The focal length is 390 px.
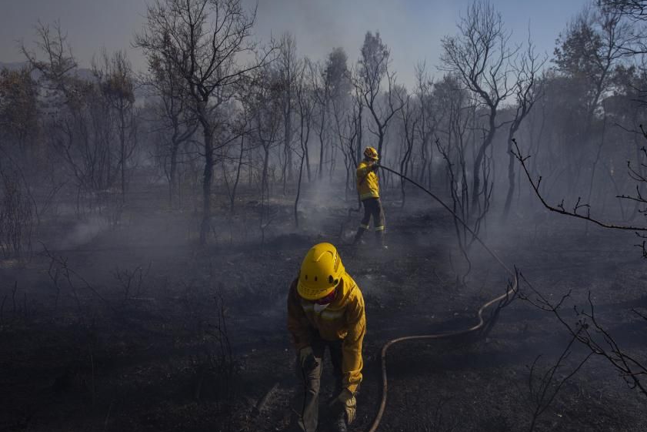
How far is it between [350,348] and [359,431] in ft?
2.84

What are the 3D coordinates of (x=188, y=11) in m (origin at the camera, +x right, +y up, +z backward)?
(-2.77, 4.21, -8.15)

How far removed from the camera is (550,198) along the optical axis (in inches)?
709

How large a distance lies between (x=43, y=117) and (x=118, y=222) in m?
13.7

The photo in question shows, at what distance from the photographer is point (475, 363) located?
4.59 metres

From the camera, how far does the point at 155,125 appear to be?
26330mm

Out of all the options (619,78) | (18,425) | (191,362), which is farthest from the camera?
(619,78)

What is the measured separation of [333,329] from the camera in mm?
3424

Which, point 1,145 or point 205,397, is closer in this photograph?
point 205,397

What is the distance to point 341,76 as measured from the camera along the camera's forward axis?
25966 mm

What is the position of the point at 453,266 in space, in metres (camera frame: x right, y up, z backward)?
(2.77, -1.07, -8.19)

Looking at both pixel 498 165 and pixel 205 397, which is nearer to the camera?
pixel 205 397

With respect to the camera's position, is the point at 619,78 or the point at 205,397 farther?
the point at 619,78

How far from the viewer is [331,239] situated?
10089 millimetres

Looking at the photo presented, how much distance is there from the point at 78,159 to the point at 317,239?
66.6 ft

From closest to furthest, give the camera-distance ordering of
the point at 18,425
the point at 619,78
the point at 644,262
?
the point at 18,425, the point at 644,262, the point at 619,78

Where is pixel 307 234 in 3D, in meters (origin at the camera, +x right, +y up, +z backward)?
(-0.42, -0.50, -10.50)

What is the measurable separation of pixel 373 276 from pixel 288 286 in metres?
1.71

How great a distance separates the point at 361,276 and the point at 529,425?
412 cm

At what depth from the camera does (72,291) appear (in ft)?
21.8

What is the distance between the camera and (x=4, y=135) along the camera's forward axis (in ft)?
64.5

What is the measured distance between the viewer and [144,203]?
14927mm

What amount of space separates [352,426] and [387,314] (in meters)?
2.51
